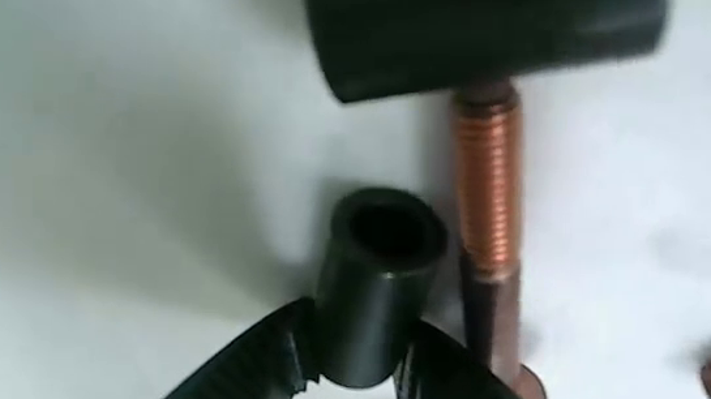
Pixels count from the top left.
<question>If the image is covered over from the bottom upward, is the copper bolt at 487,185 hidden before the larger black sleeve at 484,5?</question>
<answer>yes</answer>
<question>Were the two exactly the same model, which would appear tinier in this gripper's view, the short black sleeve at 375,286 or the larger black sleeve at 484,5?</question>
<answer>the short black sleeve</answer>
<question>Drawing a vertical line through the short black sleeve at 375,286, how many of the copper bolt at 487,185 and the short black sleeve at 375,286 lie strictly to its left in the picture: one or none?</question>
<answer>none</answer>
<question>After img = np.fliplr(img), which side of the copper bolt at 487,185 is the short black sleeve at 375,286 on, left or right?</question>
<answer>right</answer>
